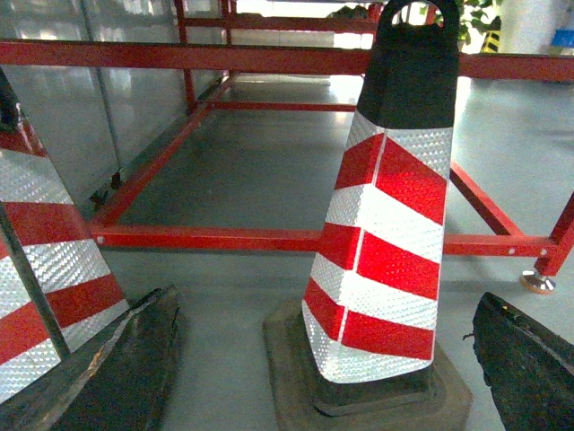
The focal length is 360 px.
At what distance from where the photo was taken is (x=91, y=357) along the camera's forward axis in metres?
0.070

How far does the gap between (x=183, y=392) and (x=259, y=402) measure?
0.478ft

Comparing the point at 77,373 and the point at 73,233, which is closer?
the point at 77,373

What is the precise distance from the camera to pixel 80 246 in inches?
21.13

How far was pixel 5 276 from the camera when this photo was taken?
1.429 feet

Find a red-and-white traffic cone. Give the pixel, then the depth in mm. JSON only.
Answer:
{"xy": [386, 243], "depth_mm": 500}

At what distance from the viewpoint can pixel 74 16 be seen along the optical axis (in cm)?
100.7

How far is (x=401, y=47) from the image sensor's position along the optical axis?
41.4 cm

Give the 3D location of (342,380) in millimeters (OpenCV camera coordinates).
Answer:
(76, 253, 588)

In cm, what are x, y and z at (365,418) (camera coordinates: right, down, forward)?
(12.1, 33.4, 62.0)

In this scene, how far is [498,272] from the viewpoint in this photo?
102.2 centimetres

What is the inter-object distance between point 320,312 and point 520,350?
555mm

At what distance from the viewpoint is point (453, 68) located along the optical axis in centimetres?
42.0

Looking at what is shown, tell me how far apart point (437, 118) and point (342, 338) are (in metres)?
0.346

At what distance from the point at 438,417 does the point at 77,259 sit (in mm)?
644

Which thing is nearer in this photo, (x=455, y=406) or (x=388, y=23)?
(x=388, y=23)

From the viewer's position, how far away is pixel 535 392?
0.076 m

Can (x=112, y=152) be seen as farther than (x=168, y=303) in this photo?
Yes
